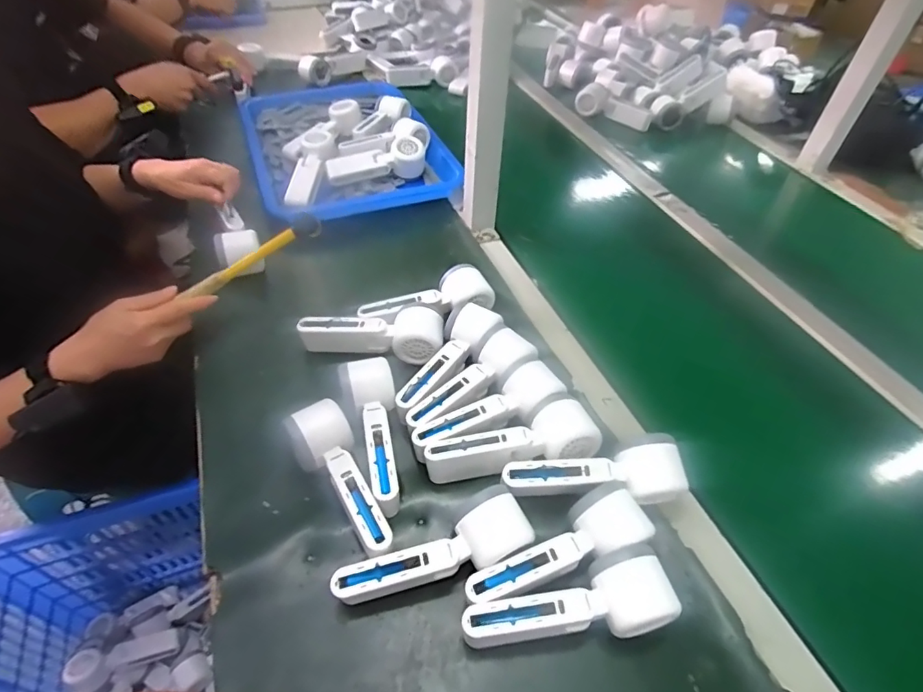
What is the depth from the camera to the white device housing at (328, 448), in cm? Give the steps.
Edge pixels: (309, 405), (370, 556)
Actual span across the line of sight ≈ 15.3 cm
Span in pixels = √((370 - 309)² + (556 - 405)²) = 163 px
Focal length ≈ 510 px
Depth = focal length · actual span / span in pixels = 510 · 15.3 / 163 = 47.9 cm
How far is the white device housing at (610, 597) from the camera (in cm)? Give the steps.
Edge pixels: (468, 645), (666, 572)
Actual span across the line of sight ≈ 16.8 cm
Span in pixels = √((666 - 468)² + (645 - 572)²) = 211 px
Depth = focal length · actual span / span in pixels = 510 · 16.8 / 211 = 40.6 cm
